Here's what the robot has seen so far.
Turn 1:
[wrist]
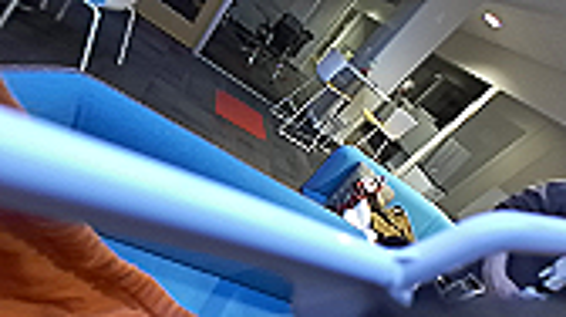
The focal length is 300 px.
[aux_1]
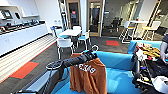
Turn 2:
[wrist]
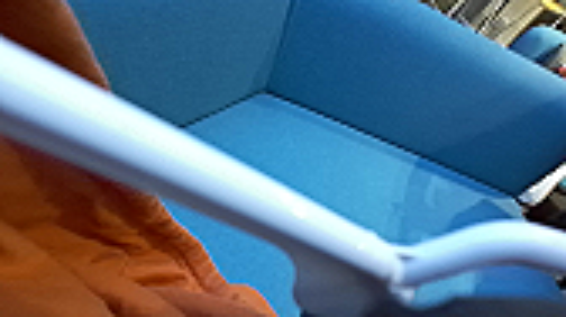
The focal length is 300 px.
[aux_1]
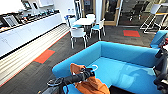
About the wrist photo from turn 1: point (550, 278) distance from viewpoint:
74.3 centimeters
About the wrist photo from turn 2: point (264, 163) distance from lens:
64.6 centimeters
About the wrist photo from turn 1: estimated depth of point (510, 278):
91.5 centimeters
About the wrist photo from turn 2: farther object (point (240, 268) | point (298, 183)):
point (298, 183)
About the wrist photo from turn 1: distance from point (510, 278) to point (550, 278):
18.6 centimeters
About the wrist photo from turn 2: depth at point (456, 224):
75.8 centimeters
